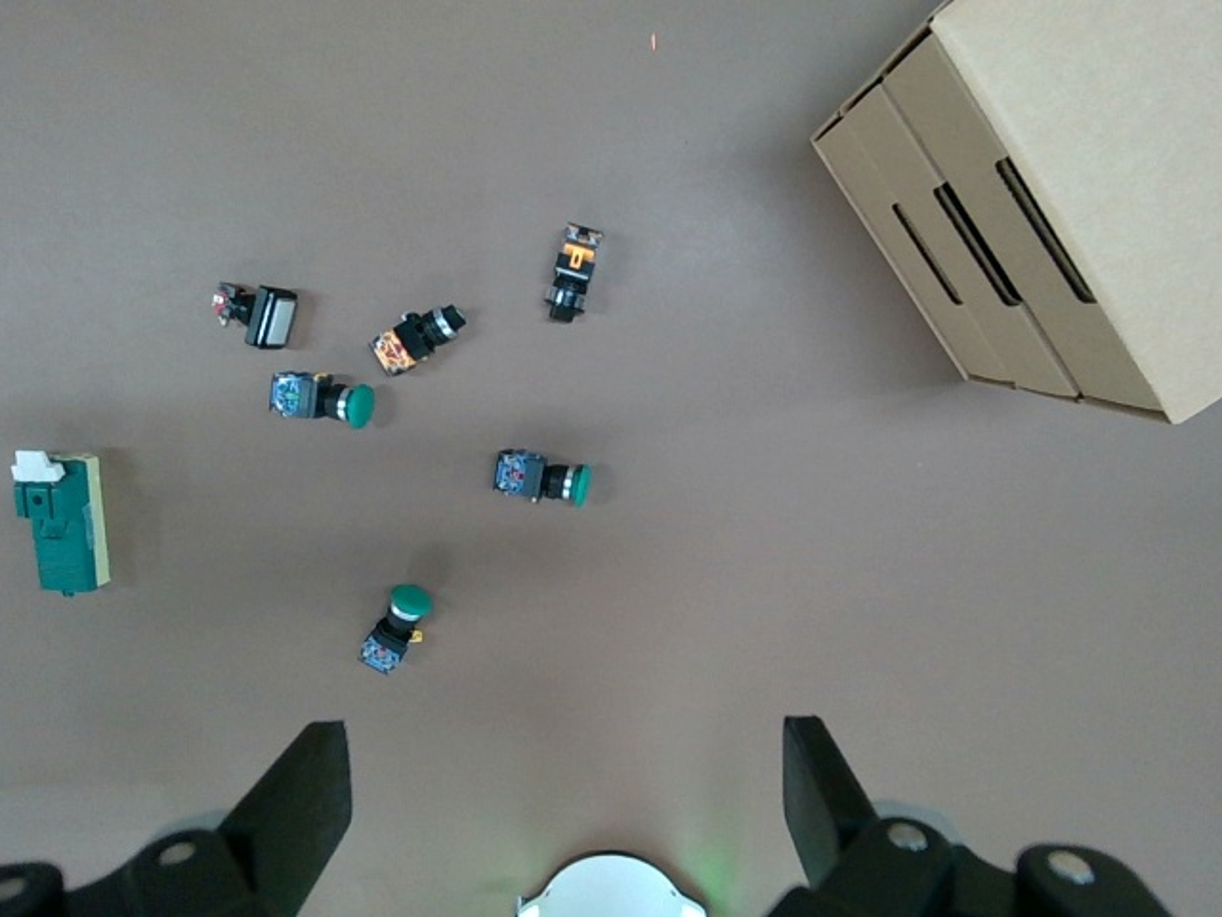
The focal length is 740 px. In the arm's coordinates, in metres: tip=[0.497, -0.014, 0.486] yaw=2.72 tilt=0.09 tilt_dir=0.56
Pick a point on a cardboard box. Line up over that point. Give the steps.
Cardboard box: pixel (1024, 157)
Going straight down, the gripper lands at: (624, 424)
Gap right in the image ≈ 0.204 m
Gap up in the image ≈ 0.165 m
Image right, in the arm's axes = (cos(yaw), sin(yaw)) = (cos(2.72), sin(2.72)) = (-0.912, 0.409)
Image up, in the arm's axes = (-sin(yaw), cos(yaw)) = (-0.409, -0.912)
Move = gap right × image right + gap up × image up = 0.204 × (-0.912, 0.409) + 0.165 × (-0.409, -0.912) = (-0.254, -0.067) m
New position = tip + move = (0.497, -0.014) + (-0.254, -0.067) = (0.243, -0.081) m
Distance to move = √((-0.254)² + (-0.067)²) = 0.263 m
Lined up before moving (within 0.02 m)? 0.263 ≥ 0.02, so no
